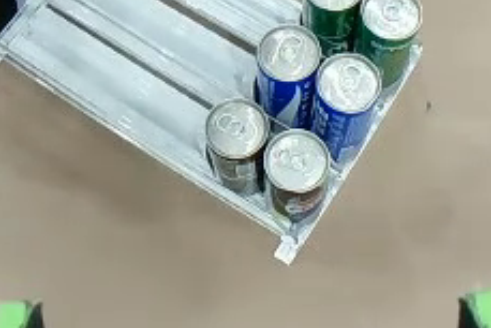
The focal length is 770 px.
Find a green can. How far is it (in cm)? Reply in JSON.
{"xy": [391, 11], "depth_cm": 62.8}
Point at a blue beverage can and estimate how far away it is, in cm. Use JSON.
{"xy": [290, 54], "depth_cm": 61.5}
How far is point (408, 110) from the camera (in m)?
0.746
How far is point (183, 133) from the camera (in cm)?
73.2
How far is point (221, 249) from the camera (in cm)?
69.4
